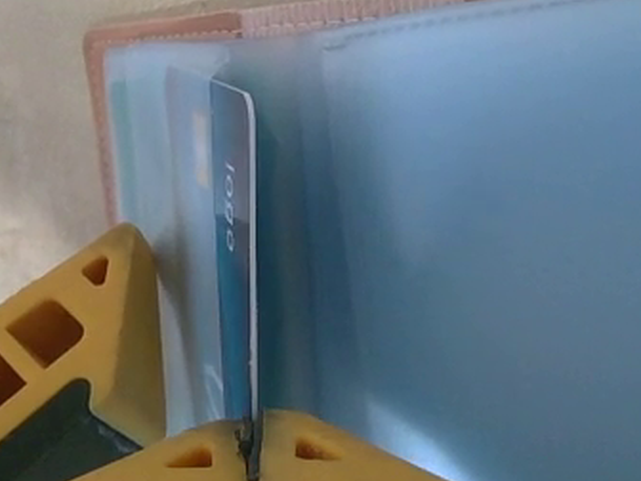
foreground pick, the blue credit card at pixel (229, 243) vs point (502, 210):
point (502, 210)
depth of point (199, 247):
5.0 in
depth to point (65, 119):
7.2 in
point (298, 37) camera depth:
4.4 in
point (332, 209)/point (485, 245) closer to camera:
point (485, 245)
